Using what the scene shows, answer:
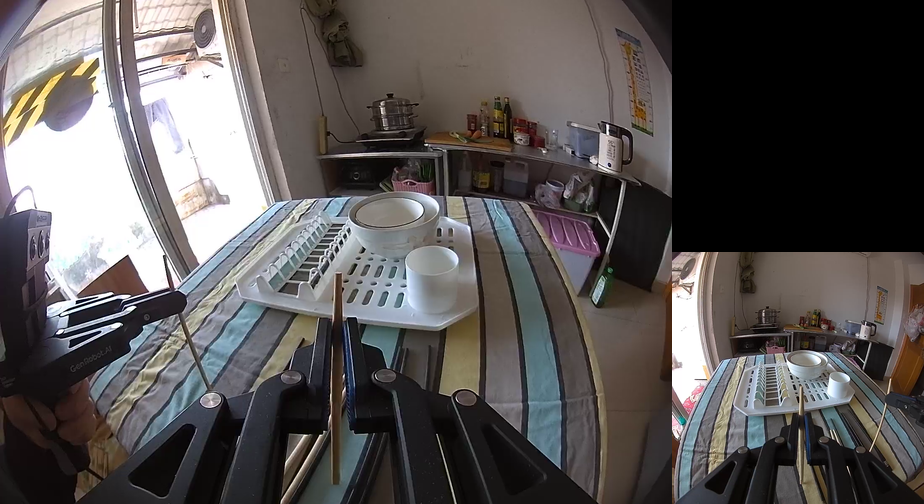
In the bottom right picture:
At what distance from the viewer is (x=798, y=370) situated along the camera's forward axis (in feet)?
1.296

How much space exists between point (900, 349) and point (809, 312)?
1.707 metres

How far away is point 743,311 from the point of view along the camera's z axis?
4.716 feet

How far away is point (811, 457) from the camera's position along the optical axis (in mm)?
65

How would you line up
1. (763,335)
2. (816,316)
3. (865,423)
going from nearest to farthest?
(865,423), (763,335), (816,316)

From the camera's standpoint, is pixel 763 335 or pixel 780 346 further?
pixel 780 346

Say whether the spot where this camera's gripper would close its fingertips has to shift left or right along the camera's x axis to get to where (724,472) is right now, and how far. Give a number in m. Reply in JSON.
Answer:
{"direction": "left", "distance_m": 0.048}

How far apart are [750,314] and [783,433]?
1843 millimetres

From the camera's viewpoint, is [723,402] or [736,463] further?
[723,402]

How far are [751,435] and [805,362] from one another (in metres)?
0.332

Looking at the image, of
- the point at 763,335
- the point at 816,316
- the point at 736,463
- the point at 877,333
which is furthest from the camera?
the point at 877,333

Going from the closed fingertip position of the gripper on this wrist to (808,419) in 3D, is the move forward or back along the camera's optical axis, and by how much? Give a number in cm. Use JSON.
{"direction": "back", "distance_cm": 2.5}

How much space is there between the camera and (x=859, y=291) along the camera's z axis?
1.286m

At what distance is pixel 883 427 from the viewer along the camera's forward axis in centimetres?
27.2

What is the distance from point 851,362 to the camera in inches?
25.34

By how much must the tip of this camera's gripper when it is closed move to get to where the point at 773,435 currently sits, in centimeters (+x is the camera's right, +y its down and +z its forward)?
(-6.2, 9.3, 12.6)

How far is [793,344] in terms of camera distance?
139.2 cm

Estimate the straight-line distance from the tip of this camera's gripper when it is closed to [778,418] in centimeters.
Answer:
19.2

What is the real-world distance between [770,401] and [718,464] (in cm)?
23.3

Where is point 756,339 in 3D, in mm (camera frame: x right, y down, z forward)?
(-523, -496, 1410)

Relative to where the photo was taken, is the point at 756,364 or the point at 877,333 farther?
the point at 877,333

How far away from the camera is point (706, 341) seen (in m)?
0.887

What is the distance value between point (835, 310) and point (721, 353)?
5.230 feet

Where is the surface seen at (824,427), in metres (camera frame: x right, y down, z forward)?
(0.068, 0.125, 0.283)

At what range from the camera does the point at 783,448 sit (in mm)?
72

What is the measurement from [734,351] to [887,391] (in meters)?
2.361

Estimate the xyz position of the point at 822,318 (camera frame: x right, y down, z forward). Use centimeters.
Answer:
(34.3, -84.1, 152.1)
